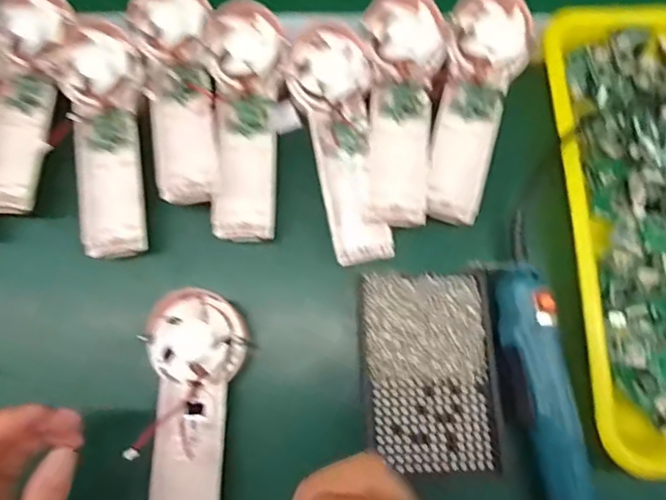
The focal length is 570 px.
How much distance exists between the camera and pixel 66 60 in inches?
16.09

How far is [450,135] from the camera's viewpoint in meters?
0.42

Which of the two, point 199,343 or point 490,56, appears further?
point 490,56

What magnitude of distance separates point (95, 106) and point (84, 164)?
5.3 centimetres

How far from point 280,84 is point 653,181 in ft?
0.92

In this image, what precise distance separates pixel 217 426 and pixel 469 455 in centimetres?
16.7

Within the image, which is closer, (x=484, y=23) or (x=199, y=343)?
(x=199, y=343)

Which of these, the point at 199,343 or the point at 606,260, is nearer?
the point at 199,343

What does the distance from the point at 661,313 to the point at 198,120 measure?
1.172 feet

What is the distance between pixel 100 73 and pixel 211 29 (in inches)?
3.54

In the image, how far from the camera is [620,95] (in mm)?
429

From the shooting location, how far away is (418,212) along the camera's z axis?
402mm

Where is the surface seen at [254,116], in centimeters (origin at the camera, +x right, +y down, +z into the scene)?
(-5.9, -10.0, 41.4)

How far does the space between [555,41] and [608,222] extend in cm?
14.5

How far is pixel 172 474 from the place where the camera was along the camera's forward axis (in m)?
0.38

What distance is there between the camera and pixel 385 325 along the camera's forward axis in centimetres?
40.2

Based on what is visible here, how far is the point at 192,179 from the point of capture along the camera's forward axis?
0.40 m

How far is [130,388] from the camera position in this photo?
0.47 meters

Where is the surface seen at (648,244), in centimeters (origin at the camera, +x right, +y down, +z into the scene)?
(22.4, -0.6, 41.3)

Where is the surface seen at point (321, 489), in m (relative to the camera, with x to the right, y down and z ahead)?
(-0.005, 0.098, 0.248)

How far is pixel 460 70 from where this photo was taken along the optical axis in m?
0.43
